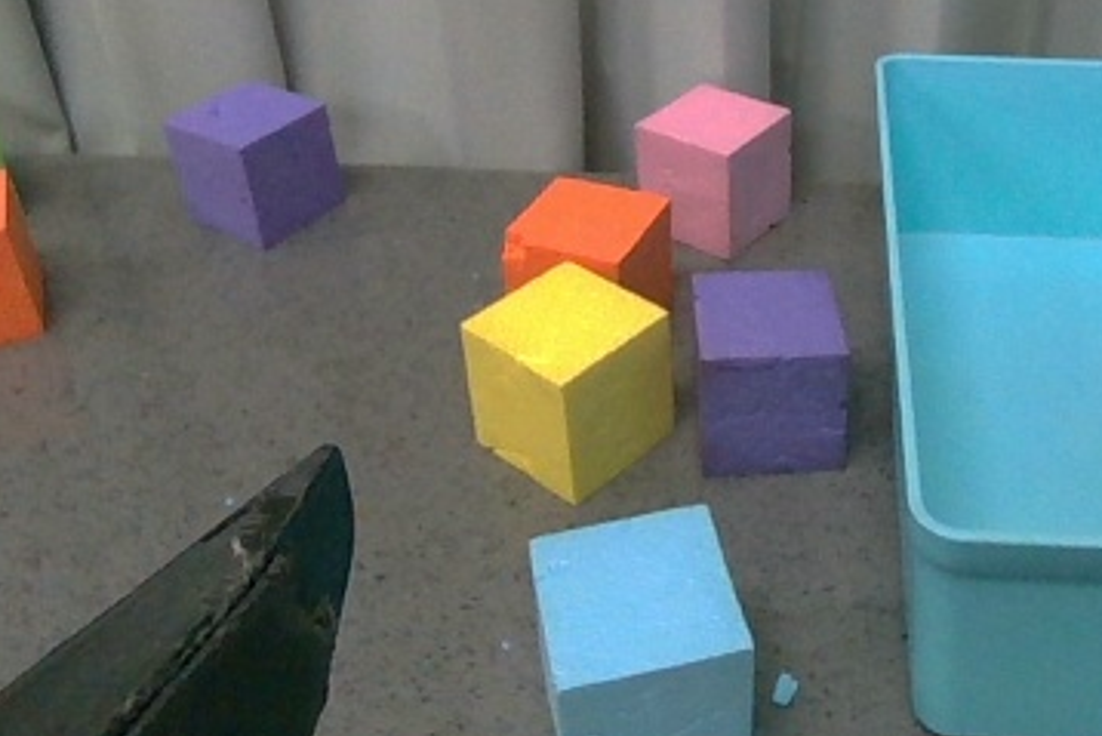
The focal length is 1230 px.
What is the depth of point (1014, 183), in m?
0.641
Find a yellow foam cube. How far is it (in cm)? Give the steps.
Position in the image: (567, 361)
Endpoints: (516, 291), (630, 462)
Apparent size = sqrt((630 - 516)^2 + (462 - 291)^2) = 206 px
Physical size: about 8.3 cm
Distance from the camera = focal length * physical size / apparent size = 1230 * 8.3 / 206 = 49.6 cm
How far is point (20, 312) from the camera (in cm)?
56.8
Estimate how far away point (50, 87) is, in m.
0.724
